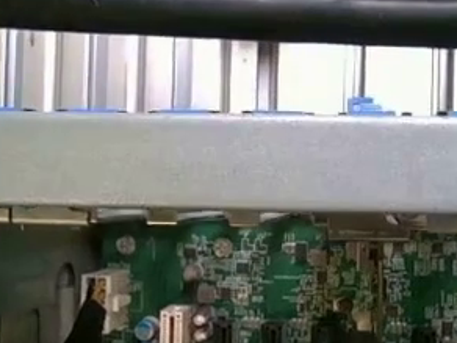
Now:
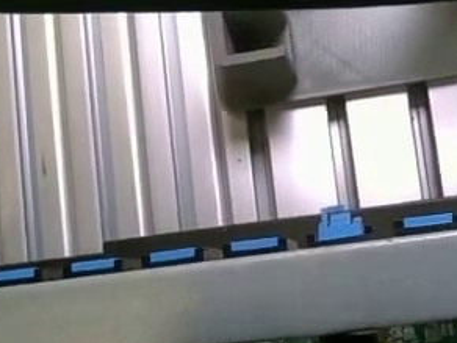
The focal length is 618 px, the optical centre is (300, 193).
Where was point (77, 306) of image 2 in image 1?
[75, 143]
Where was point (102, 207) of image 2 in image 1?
[91, 89]
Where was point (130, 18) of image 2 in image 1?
out of view
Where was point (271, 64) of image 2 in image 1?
out of view
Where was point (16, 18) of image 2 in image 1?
out of view
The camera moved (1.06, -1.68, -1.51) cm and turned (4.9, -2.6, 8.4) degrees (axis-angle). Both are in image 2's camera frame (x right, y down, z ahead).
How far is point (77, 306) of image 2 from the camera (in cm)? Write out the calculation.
In image 1: (75, 143)
Lens distortion: small
With the camera's turn undone = (75, 143) rotated by (-4.9, 2.6, -8.4) degrees = (105, 227)
Parallax in y = 227 - 306 = -79 px
Pixels from centre = 227 - 193 = 34 px
Depth = (focal length * move down - pixels from centre * move ahead) / parallax = (618 * (-1.68) - 34 * (-1.51)) / (-79) = (-1038.24 - (-51.34)) / (-79) = -986.9 / (-79) = 12.5 cm
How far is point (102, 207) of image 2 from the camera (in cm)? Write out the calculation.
In image 1: (91, 89)
Lens distortion: small
With the camera's turn undone = (91, 89) rotated by (-4.9, 2.6, -8.4) degrees = (115, 172)
Parallax in y = 172 - 207 = -35 px
Pixels from centre = 172 - 193 = -21 px
Depth = (focal length * move down - pixels from centre * move ahead) / parallax = (618 * (-1.68) - (-21) * (-1.51)) / (-35) = (-1038.24 - 31.71) / (-35) = -1069.95 / (-35) = 30.6 cm
